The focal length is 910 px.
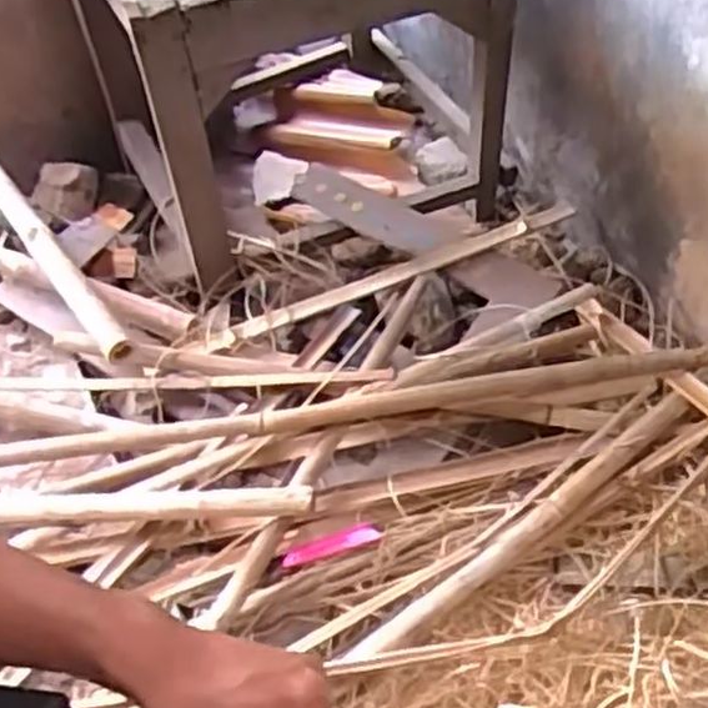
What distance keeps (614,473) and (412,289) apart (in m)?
0.33

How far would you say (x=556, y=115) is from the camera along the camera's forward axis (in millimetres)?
1172

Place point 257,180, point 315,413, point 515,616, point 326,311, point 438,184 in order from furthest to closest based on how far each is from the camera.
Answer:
point 257,180, point 438,184, point 326,311, point 315,413, point 515,616

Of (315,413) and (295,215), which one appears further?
(295,215)

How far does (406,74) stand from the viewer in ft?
4.65

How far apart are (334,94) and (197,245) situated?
41.7 centimetres

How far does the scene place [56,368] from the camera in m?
1.13

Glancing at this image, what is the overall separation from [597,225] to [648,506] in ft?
1.30

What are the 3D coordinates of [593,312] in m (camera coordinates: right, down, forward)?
(0.291, -0.050, 1.083)

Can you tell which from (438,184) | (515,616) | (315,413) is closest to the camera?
(515,616)

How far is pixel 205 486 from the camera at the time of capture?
950 millimetres

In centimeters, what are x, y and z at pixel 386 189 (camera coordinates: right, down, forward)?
(4.9, -24.7, 135.5)

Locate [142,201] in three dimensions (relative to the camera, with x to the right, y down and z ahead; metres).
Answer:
(-0.302, -0.220, 1.333)

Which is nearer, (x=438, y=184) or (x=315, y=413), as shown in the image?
(x=315, y=413)

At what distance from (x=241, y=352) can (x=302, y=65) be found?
0.59 meters

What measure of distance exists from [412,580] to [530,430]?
219 millimetres

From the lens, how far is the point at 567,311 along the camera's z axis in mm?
1074

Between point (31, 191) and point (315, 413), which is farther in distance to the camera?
point (31, 191)

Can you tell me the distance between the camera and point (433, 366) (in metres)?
1.03

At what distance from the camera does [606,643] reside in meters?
0.86

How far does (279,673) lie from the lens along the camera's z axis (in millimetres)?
485

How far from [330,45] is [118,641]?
1.16m

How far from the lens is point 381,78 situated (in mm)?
1442
